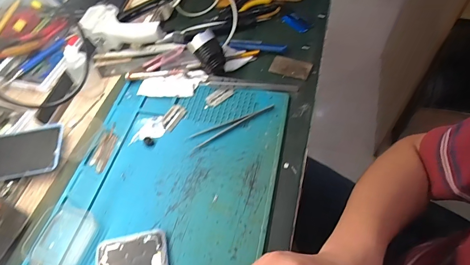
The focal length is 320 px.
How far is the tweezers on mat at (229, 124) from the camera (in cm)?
43.3
